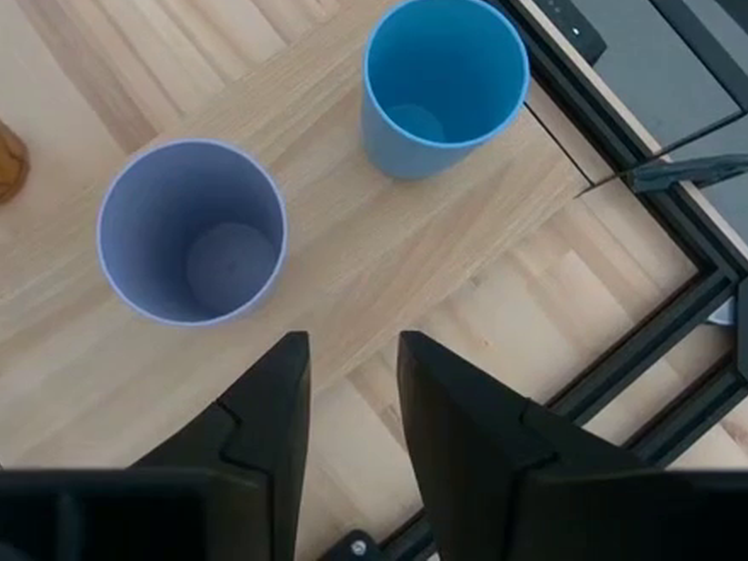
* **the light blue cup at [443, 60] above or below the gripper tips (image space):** Above.
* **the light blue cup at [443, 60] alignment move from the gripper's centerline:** Right by 64 millimetres, then up by 52 millimetres.
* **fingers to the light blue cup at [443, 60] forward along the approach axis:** 234 millimetres.
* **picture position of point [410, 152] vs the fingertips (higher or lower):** Higher.
